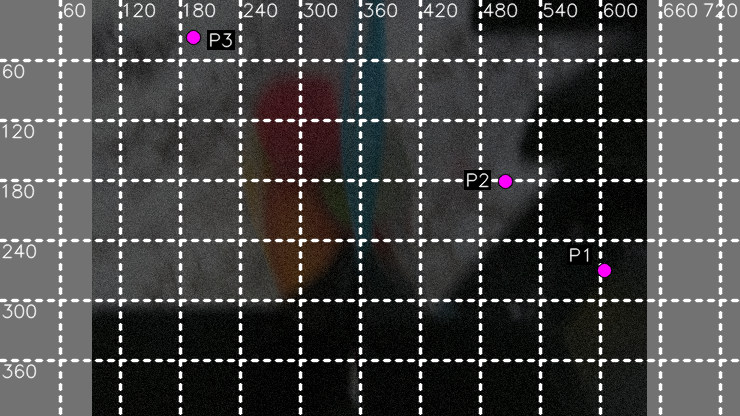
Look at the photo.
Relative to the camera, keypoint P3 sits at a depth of 31.3 centimeters.
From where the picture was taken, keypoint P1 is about 44.8 centimeters away.
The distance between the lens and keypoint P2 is 40.7 centimeters.
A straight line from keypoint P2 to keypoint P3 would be 36.2 centimeters long.
